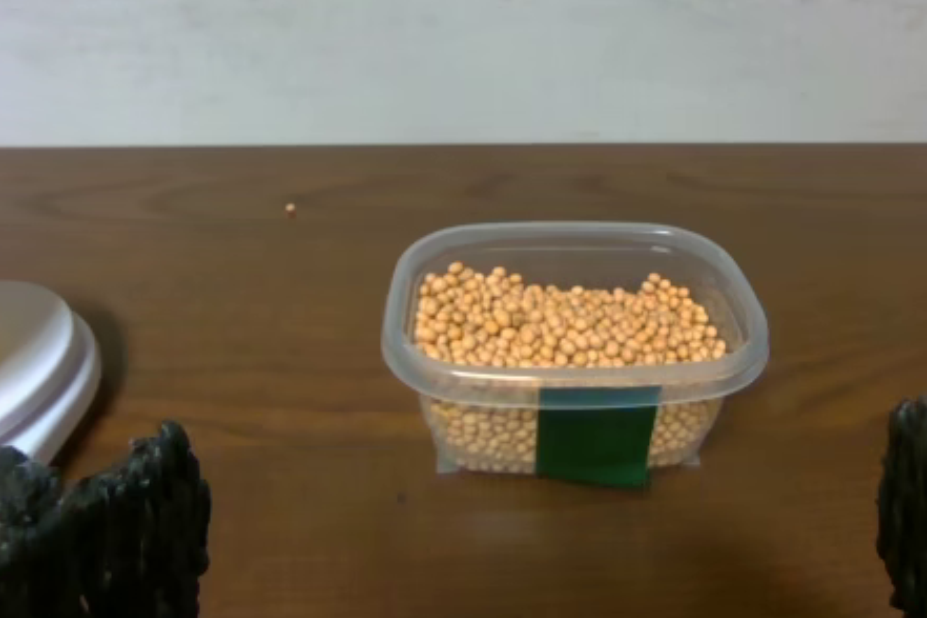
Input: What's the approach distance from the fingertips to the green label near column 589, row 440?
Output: 6 inches
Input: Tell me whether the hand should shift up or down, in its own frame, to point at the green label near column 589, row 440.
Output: down
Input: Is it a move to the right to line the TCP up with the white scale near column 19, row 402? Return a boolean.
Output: false
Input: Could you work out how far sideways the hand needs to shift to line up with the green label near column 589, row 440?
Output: right 1 inch
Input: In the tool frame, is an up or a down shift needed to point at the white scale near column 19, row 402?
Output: down
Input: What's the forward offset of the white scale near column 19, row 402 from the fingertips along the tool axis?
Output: 6 inches
